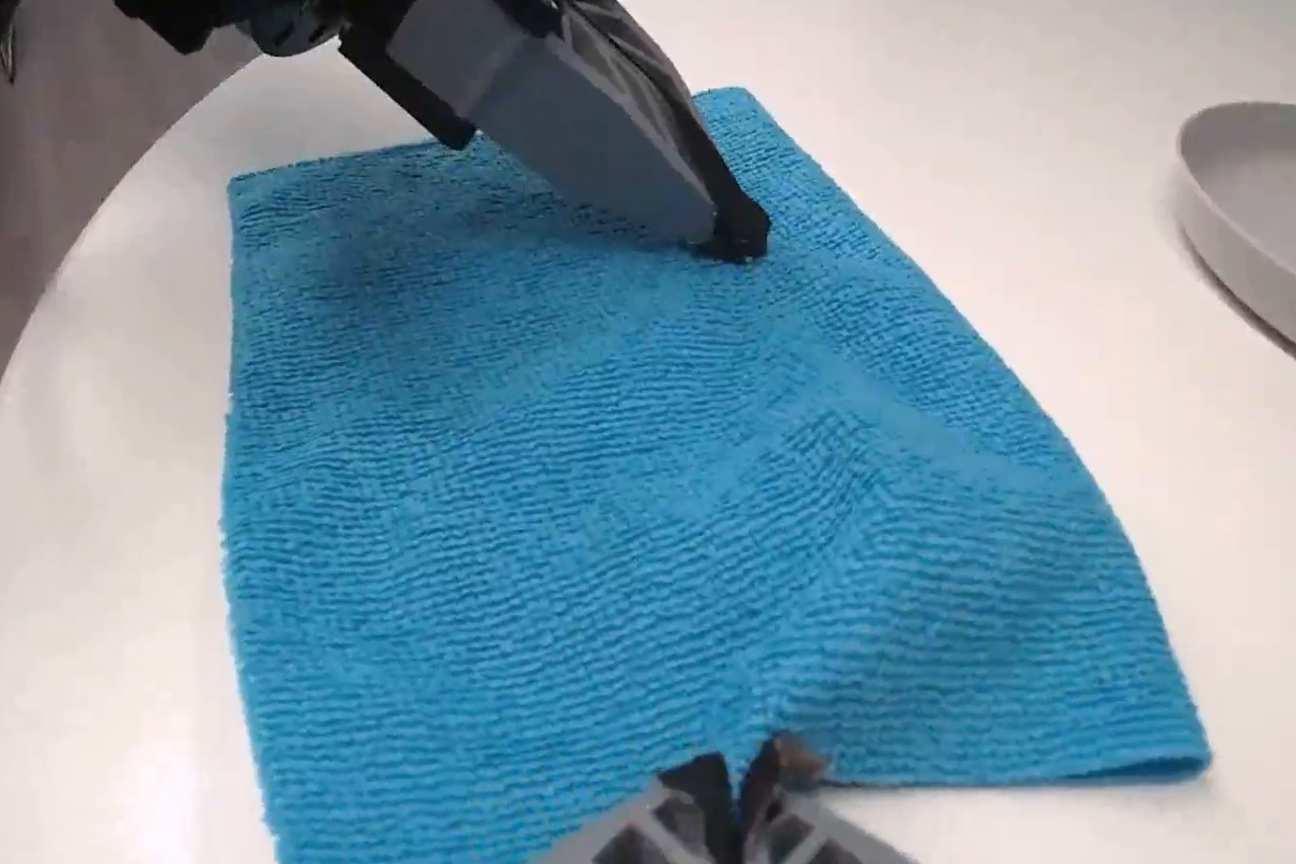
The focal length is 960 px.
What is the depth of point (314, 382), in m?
0.184
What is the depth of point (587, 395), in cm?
18.1
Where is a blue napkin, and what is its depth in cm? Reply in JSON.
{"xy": [587, 507], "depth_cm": 15.9}
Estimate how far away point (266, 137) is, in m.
0.264
